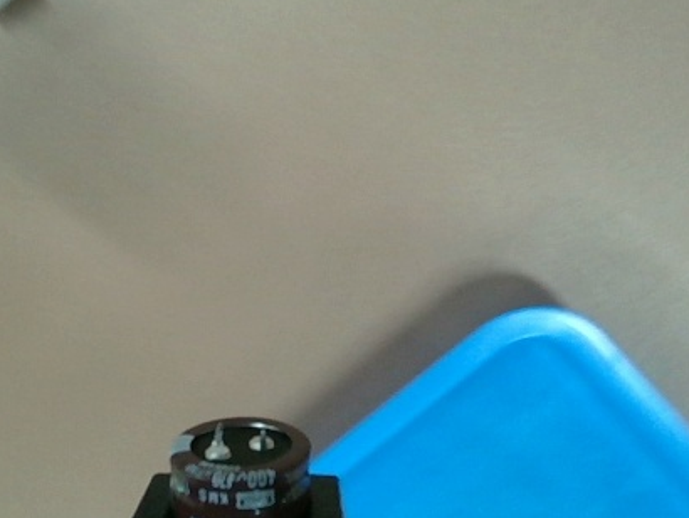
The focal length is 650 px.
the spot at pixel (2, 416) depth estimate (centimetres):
34.4
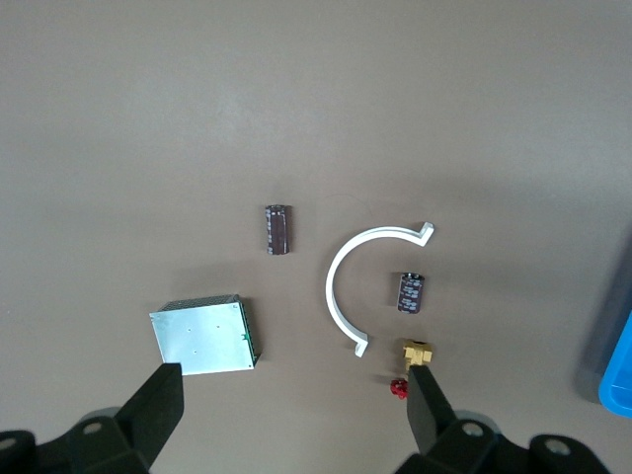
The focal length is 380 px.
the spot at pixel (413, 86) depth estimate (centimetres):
45.6
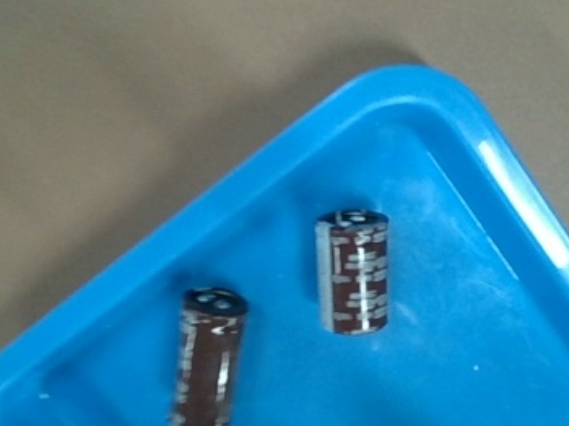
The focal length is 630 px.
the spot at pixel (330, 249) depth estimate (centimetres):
24.9
